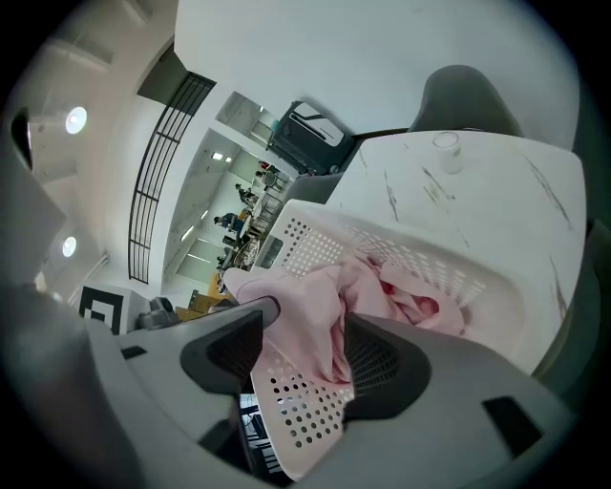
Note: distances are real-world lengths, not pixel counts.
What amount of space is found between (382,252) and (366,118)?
78.00 inches

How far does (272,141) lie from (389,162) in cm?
204.7

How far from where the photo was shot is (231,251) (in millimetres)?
2695

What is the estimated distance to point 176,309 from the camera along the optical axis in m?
2.682

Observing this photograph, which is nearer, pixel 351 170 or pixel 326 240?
pixel 326 240

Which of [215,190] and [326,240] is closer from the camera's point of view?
[326,240]

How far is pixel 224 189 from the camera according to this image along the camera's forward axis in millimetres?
4357

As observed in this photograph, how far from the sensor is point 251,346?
0.072 meters

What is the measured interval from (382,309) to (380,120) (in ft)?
6.432

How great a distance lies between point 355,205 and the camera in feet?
1.466

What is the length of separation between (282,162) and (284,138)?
156.8 centimetres

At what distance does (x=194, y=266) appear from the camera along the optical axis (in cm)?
426.8

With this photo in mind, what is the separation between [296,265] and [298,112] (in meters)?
2.081

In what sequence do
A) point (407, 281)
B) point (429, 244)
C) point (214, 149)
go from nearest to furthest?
1. point (429, 244)
2. point (407, 281)
3. point (214, 149)

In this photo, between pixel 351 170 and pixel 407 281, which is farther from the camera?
pixel 351 170

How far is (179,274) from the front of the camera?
4.153 metres

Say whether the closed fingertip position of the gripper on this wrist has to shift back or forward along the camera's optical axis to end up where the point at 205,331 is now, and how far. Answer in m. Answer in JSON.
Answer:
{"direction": "back", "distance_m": 0.055}

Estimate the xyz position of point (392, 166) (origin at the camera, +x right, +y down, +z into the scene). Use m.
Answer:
(0.266, -0.230, 0.368)

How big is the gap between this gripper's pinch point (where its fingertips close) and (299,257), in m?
0.243

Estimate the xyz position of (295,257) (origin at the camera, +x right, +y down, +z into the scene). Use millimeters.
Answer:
(-23, 35, 346)

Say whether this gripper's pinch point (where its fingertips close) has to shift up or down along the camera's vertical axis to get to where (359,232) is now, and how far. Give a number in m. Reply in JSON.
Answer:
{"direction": "up", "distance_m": 0.065}

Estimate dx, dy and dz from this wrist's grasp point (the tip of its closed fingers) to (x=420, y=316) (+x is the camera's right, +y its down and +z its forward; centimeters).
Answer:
(15.3, 4.0, 3.5)

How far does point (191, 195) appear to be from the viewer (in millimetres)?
3334

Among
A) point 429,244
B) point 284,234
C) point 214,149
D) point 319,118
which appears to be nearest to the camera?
point 429,244

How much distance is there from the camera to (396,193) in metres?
0.334

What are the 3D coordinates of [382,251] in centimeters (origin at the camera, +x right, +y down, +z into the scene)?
(10.3, 1.2, 17.8)

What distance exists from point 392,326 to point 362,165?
1.853 ft
